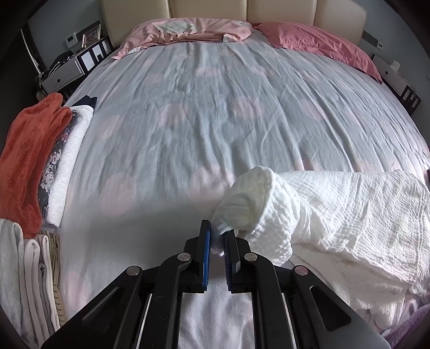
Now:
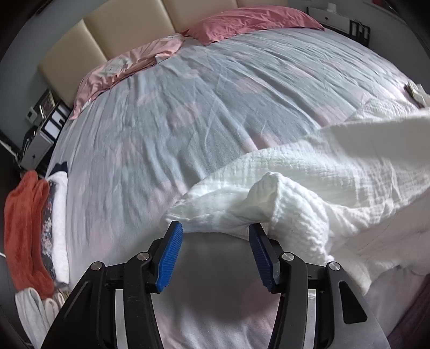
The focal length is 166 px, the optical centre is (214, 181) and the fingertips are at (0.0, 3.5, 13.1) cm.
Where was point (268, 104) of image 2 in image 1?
[323, 135]
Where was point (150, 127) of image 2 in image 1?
[208, 103]
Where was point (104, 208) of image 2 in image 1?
[132, 164]
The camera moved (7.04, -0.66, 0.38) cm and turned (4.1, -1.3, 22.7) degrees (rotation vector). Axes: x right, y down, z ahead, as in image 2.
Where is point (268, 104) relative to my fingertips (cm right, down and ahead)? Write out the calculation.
Same point in image 1: (323, 135)
Lens distortion: too large to triangulate
Estimated depth ≈ 25.6 cm
Right of the camera ≈ 9.4 cm
Down from the camera ≈ -13.5 cm
Offset = (right, down, depth) − fingertips = (9.4, -13.5, 25.6) − (0.0, 3.5, 13.1) = (9.4, -17.0, 12.5) cm
Would the fingertips close on that exact spot? no
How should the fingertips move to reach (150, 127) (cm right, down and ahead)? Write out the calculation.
Same point in image 1: (208, 103)
Lens distortion: too large to triangulate
Estimated depth ≈ 30.8 cm
Right of the camera ≈ -13.0 cm
Down from the camera ≈ -10.9 cm
Offset = (right, down, depth) − fingertips = (-13.0, -10.9, 30.8) − (0.0, 3.5, 13.1) = (-13.0, -14.4, 17.7) cm
Would the fingertips close on that exact spot? no
